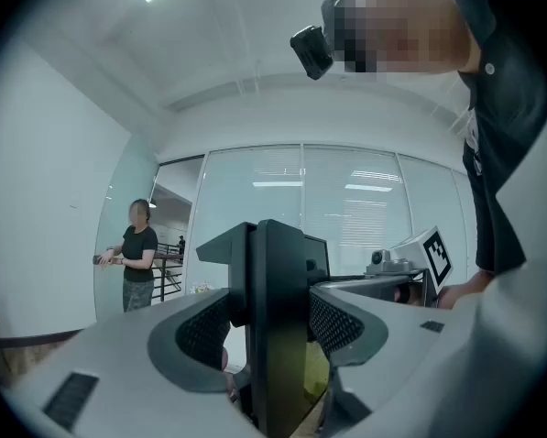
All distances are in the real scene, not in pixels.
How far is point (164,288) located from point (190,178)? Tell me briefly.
2.19 meters
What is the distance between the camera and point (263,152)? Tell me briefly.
About 1.37 meters from the camera.
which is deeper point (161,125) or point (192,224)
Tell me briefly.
Looks like point (161,125).
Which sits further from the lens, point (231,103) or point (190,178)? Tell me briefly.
Point (190,178), by depth.
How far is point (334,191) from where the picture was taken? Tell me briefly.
Point (334,191) sits about 1.15 meters away.
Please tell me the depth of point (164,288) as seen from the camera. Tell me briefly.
About 2.09 meters from the camera.
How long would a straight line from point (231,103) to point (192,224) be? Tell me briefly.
Somewhere around 1.86 meters.
